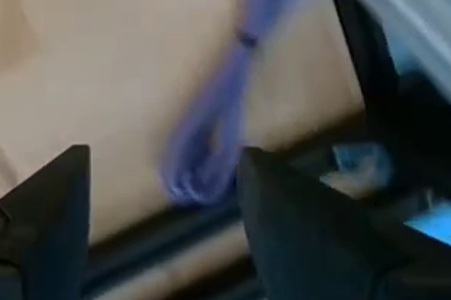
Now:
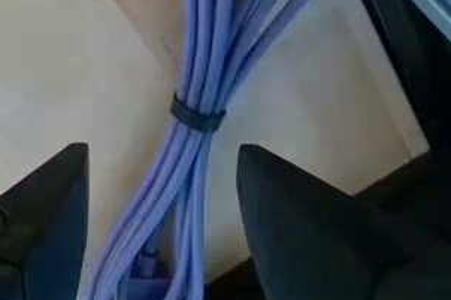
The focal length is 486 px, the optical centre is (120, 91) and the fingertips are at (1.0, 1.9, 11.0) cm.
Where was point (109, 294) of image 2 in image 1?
[177, 154]
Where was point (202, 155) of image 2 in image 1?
[247, 68]
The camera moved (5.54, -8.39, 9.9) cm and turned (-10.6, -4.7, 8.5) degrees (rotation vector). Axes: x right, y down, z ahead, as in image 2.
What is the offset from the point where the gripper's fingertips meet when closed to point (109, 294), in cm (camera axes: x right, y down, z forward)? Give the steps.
Match in image 1: (177, 154)
Lens distortion: small
Without the rotation = (177, 154) rotated by (10.6, 4.7, -8.5) degrees = (220, 52)
Parallax in y = 52 - 294 = -242 px
Pixels from centre = 52 - 91 = -39 px
Depth = (focal length * move down - pixels from centre * move ahead) / parallax = (486 * (-8.39) - (-39) * 9.9) / (-242) = (-4077.54 - (-386.1)) / (-242) = -3691.44 / (-242) = 15.3 cm
Right of the camera = (x - centre x) * depth / focal length = (109 - 120) * 15.3 / 486 = -0.3 cm
Down from the camera = (y - centre y) * depth / focal length = (294 - 91) * 15.3 / 486 = 6.4 cm
From the fingertips = (right, down, depth) - fingertips = (-0.3, 6.4, 15.3) - (1.0, 1.9, 11.0) = (-1.3, 4.5, 4.3) cm
Is that point where the fingertips would close? no
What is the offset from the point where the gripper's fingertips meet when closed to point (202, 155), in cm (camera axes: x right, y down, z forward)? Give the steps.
Match in image 1: (247, 68)
Lens distortion: small
Without the rotation = (247, 68) rotated by (10.6, 4.7, -8.5) degrees = (283, -48)
Parallax in y = -48 - 155 = -203 px
Pixels from centre = -48 - 91 = -139 px
Depth = (focal length * move down - pixels from centre * move ahead) / parallax = (486 * (-8.39) - (-139) * 9.9) / (-203) = (-4077.54 - (-1376.1)) / (-203) = -2701.44 / (-203) = 13.3 cm
Right of the camera = (x - centre x) * depth / focal length = (202 - 120) * 13.3 / 486 = 2.2 cm
Down from the camera = (y - centre y) * depth / focal length = (155 - 91) * 13.3 / 486 = 1.8 cm
From the fingertips = (right, down, depth) - fingertips = (2.2, 1.8, 13.3) - (1.0, 1.9, 11.0) = (1.2, -0.1, 2.3) cm
Is that point where the fingertips would close? no
